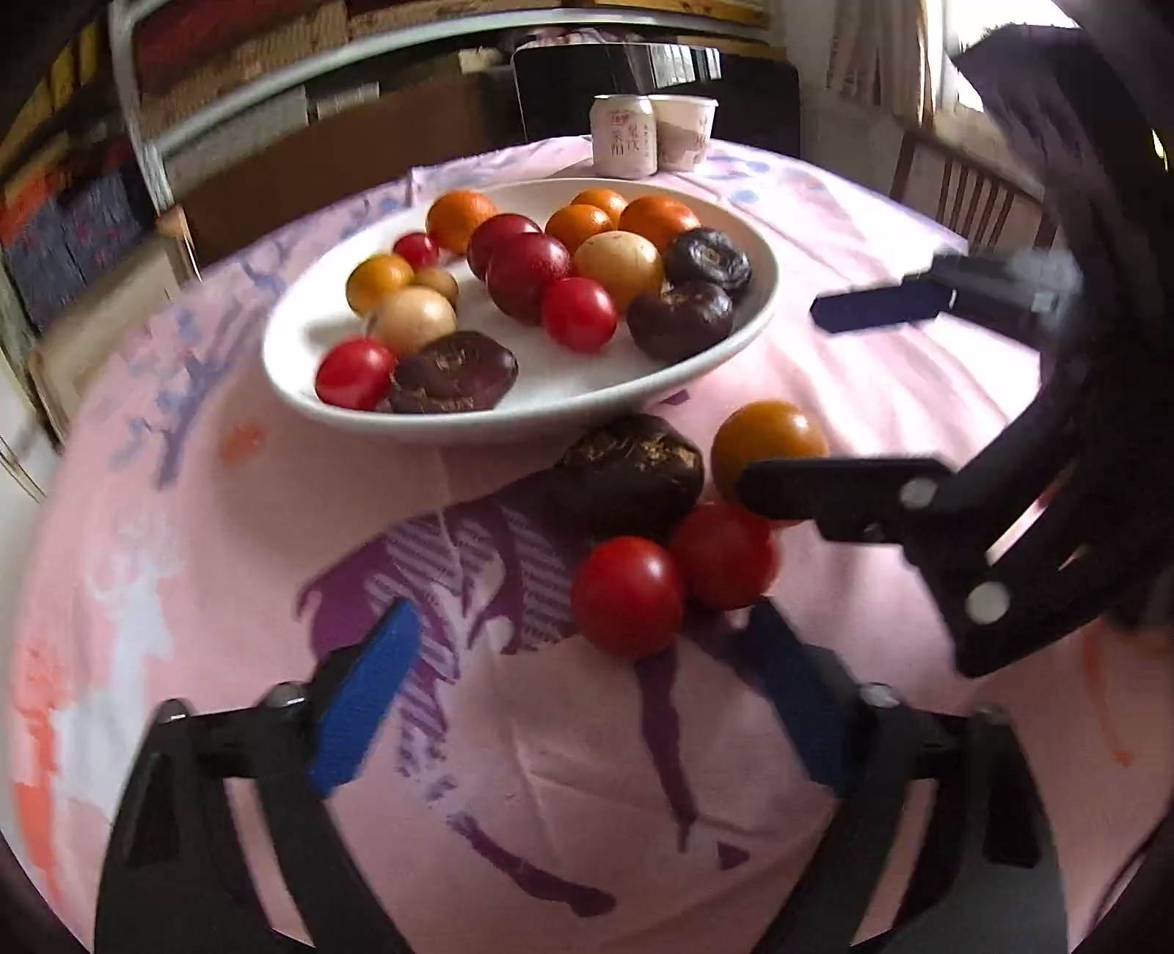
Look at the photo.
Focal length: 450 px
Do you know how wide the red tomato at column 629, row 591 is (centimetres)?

2.8 centimetres.

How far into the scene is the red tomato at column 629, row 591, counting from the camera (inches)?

4.0 inches.

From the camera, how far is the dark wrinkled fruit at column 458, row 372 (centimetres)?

14.3 centimetres.

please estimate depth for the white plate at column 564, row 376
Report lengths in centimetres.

17.2 centimetres.

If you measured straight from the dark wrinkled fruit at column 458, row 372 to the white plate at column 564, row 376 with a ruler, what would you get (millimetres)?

45 millimetres.

